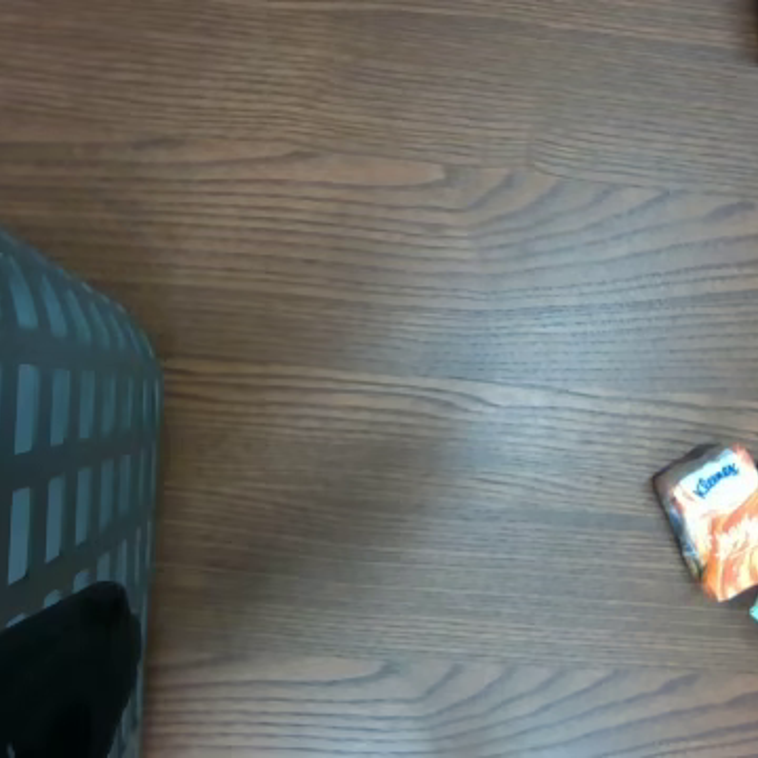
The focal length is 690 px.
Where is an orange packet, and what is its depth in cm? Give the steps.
Position in the image: (712, 493)
Opposite edges: (690, 453), (756, 584)
Span in the image = √((756 − 690)² + (584 − 453)²) = 147 px
Physical span ≈ 8.0 cm
Depth = focal length × physical span ÷ span in the image = 690 × 8.0 ÷ 147 = 37.6 cm
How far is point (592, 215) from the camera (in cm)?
40.2
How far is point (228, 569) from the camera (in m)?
0.382
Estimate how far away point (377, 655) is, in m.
0.389
